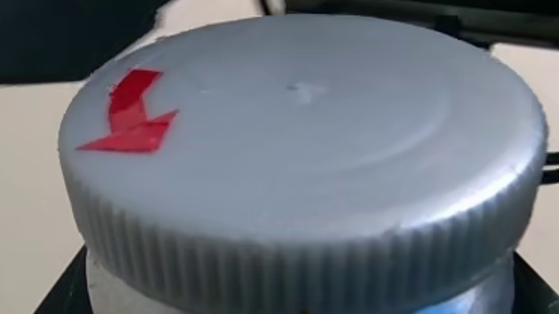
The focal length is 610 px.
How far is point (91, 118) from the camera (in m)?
0.075
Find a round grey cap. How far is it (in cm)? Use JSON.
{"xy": [276, 170], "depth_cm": 6.4}
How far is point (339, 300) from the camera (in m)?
0.061
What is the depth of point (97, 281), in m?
0.078
